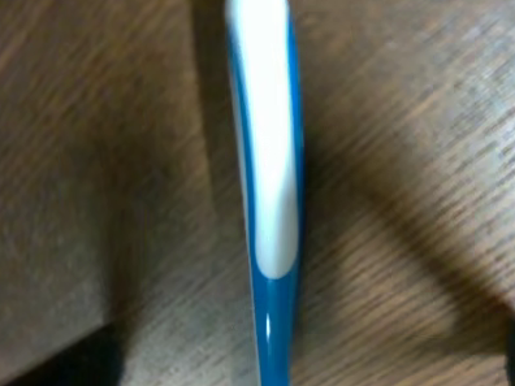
**Question:** How far must I translate sideways so my jaws align with the toothbrush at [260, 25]? In millimeters, please.
**Answer:** Left: 6 mm

**Question:** How far is the toothbrush from me, looking through this camera? In millimeters, please.
**Answer:** 61 mm

